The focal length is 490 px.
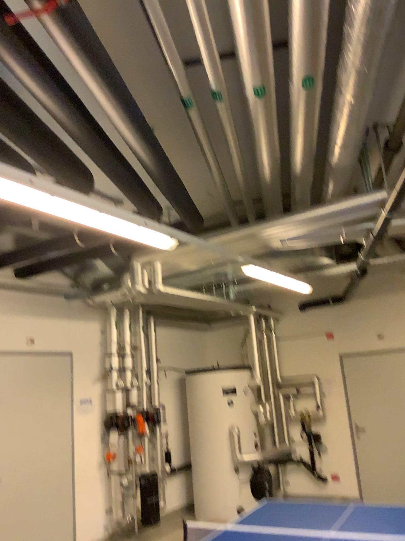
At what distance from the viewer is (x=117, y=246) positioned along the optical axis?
4.56 meters

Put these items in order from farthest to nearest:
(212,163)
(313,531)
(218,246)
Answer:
1. (218,246)
2. (212,163)
3. (313,531)

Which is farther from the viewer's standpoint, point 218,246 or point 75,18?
point 218,246

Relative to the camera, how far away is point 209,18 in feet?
8.08

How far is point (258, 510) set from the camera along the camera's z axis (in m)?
3.83

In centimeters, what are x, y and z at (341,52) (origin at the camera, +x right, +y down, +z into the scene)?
(73, -114, 257)

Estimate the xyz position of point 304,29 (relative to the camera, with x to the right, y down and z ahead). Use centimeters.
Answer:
(48, -114, 232)

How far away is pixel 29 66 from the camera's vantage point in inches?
76.8

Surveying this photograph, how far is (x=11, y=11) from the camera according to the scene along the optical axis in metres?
1.82

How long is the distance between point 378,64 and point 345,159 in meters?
0.70

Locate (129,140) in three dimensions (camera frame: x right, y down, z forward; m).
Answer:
(-0.41, -0.72, 2.70)

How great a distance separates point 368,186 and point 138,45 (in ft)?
7.01

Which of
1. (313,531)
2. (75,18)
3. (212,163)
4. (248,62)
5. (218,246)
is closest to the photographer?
(75,18)

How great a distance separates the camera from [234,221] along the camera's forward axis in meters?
4.61

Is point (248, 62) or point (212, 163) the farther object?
point (212, 163)

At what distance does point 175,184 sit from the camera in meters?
3.36

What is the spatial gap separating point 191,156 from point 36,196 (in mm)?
1784

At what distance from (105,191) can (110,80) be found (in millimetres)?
1103

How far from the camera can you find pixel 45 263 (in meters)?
4.93

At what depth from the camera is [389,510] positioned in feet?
10.1

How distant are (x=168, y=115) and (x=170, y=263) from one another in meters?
1.80

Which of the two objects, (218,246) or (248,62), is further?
(218,246)

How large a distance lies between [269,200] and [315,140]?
90 centimetres
